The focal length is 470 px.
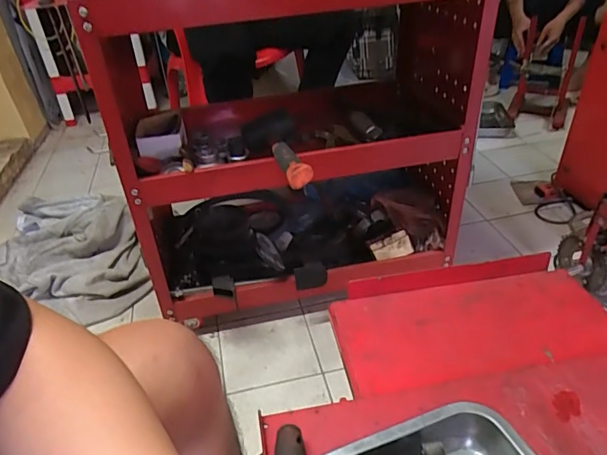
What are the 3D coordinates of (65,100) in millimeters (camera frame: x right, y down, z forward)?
(-1034, -550, 2041)

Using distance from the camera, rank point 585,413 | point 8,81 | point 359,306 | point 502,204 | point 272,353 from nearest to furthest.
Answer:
point 585,413
point 359,306
point 272,353
point 502,204
point 8,81

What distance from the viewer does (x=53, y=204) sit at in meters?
1.442

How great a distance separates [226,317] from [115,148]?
457 millimetres

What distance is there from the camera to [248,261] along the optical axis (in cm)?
109.6

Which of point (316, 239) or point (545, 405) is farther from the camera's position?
point (316, 239)

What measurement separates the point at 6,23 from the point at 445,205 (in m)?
1.909

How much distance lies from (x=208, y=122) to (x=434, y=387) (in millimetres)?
916

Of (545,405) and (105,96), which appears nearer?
(545,405)

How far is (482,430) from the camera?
469mm

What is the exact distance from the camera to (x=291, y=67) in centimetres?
194.7

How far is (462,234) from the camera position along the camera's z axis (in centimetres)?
141.4

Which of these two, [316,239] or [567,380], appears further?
[316,239]

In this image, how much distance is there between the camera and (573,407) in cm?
51.7

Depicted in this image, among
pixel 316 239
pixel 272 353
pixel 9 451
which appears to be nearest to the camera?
pixel 9 451

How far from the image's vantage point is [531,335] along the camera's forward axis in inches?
23.94

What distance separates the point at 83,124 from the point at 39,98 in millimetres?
219

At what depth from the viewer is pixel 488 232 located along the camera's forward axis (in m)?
1.390

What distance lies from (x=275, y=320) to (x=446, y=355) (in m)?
0.572

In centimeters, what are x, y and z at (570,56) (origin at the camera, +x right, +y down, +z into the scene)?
(116.9, -74.7, 207.3)

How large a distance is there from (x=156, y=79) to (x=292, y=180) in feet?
7.037

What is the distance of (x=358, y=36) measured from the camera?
259.4 cm

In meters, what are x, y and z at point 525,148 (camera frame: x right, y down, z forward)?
(0.852, -0.302, 1.818)
